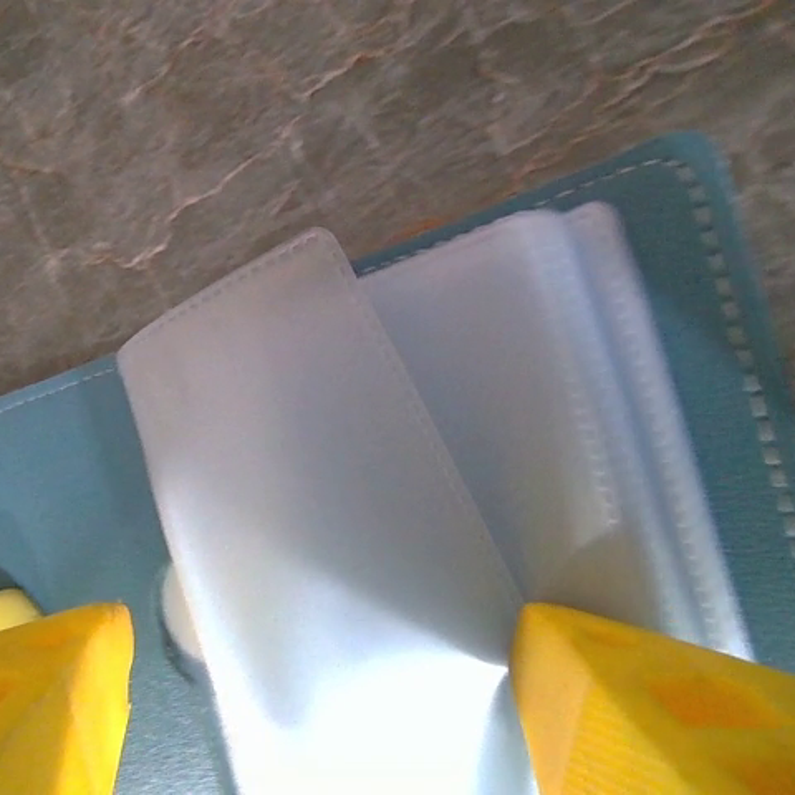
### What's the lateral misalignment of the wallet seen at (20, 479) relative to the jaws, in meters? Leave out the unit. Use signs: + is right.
-0.065

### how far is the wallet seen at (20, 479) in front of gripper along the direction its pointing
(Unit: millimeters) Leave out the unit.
46

